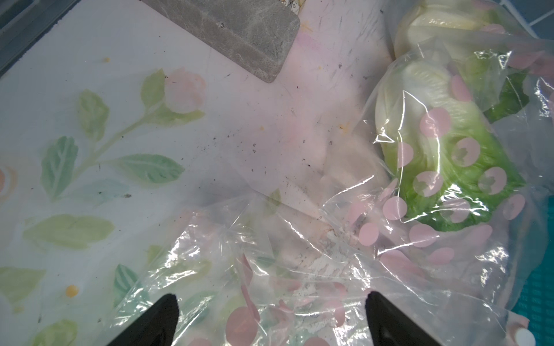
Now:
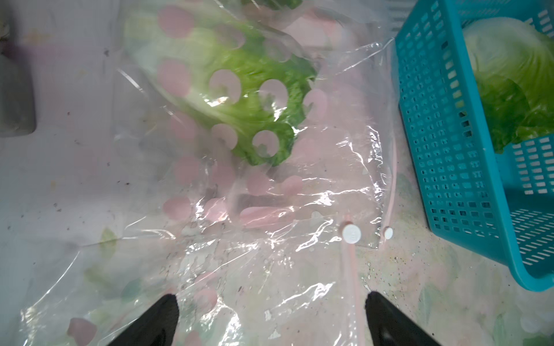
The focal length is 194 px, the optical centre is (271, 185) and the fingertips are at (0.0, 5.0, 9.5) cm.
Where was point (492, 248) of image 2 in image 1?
out of view
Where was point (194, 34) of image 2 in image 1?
[466, 104]
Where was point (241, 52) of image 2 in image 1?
[490, 136]
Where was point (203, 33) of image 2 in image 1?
[472, 107]
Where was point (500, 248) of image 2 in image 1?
out of view
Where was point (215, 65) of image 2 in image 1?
[468, 133]
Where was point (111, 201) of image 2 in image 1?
[292, 171]
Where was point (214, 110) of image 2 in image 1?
[437, 161]
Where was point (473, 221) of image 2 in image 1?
out of view
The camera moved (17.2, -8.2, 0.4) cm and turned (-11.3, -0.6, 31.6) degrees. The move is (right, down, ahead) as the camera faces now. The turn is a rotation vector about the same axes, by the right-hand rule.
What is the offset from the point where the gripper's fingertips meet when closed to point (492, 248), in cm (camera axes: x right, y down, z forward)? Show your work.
Match in image 1: out of view, so can't triangulate
Depth by eye ≈ 20.7 cm
Right of the camera ≈ 23.8 cm
Down from the camera ≈ 6.3 cm
From the fingertips = (right, down, depth) − fingertips = (23.8, 6.3, 20.7) − (0.0, 5.0, 9.5) = (23.8, 1.3, 11.2) cm
Between the fingers? no
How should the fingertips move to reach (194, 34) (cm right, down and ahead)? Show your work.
Match in image 1: (466, 104)
Lens distortion: small
With the camera's turn undone = (466, 104) rotated by (11.3, 0.6, -31.6) degrees = (408, -59)
Disparity in x = 408 − 194 = 214 px
Pixels from centre = 408 − 271 = 137 px
Depth = (focal length × move right − pixels from centre × move ahead) ÷ disparity = (194 × 17.2 − 137 × 0.4) ÷ 214 = (3336.8 − 54.8) ÷ 214 = 3282 ÷ 214 = 15.3 cm
Right of the camera ≈ -6.1 cm
Down from the camera ≈ -11.1 cm
From the fingertips = (right, down, depth) − fingertips = (-6.1, -11.1, 15.3) − (0.0, 5.0, 9.5) = (-6.1, -16.1, 5.8) cm
Between the fingers? no
